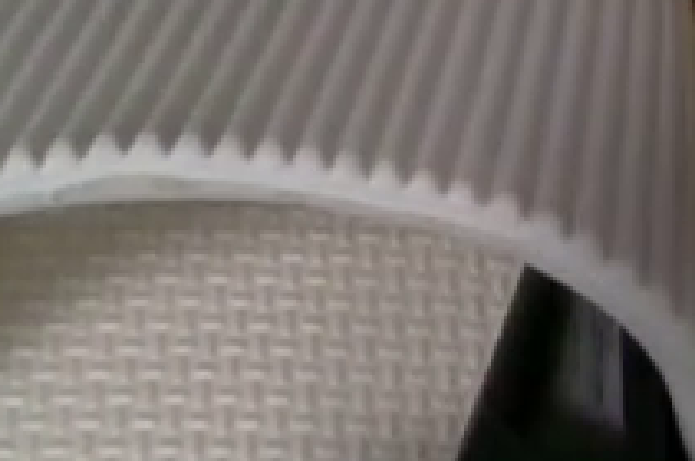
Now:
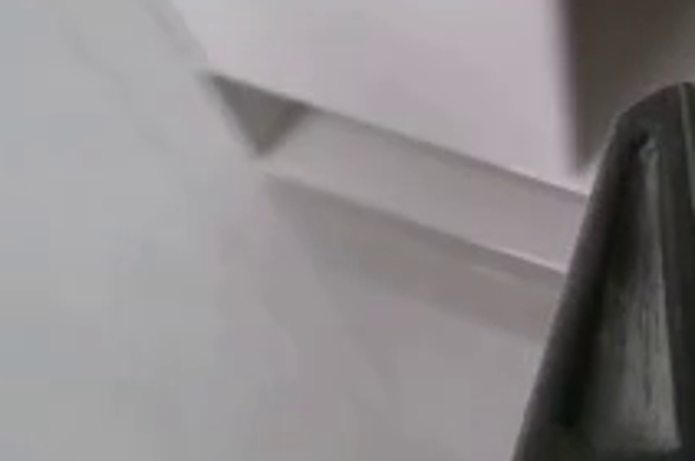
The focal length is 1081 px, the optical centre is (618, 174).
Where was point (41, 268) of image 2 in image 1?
out of view
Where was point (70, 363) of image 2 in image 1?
out of view
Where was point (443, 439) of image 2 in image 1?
out of view
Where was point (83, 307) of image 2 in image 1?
out of view
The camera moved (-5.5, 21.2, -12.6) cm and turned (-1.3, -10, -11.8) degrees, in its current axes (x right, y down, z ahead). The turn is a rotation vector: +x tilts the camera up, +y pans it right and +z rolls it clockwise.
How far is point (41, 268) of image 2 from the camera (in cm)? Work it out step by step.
Same point in image 1: out of view, so can't triangulate
Depth ~ 89.4 cm
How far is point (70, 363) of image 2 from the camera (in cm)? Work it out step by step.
Same point in image 1: out of view, so can't triangulate
Depth ~ 85.1 cm
